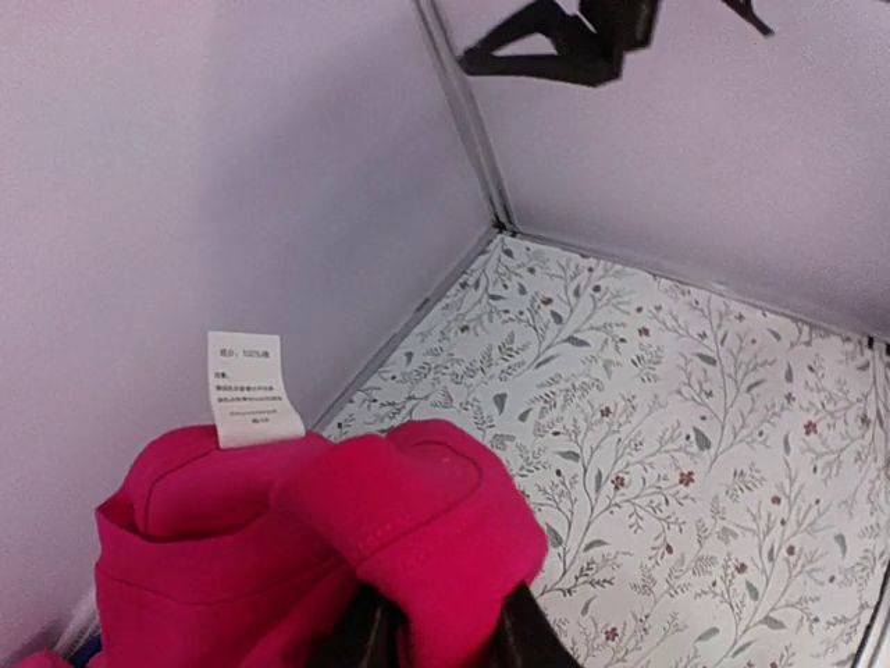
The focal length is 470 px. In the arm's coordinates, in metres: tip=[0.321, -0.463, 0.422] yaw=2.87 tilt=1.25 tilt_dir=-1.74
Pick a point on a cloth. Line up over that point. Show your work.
Cloth: at (422, 507)
Going straight down, the gripper lands at: (442, 567)
Offset right in the image ~ 0.005 m (measured in the arm's xy plane; from this camera angle, the point appears left of the landing spot)
Offset up in the image ~ 0.004 m
Image right, in the arm's axes = (cos(yaw), sin(yaw)) = (cos(2.87), sin(2.87)) = (-0.963, 0.268)
Image up, in the arm's axes = (-sin(yaw), cos(yaw)) = (-0.268, -0.963)
Move = offset right * image right + offset up * image up = 0.005 * (-0.963, 0.268) + 0.004 * (-0.268, -0.963) = (-0.006, -0.003) m
Goal = tip + move = (0.321, -0.463) + (-0.006, -0.003) = (0.315, -0.466) m
Length of the move = sqrt((-0.006)**2 + (-0.003)**2) = 0.007 m
Already lined up (within 0.02 m)? 0.007 < 0.02, so yes
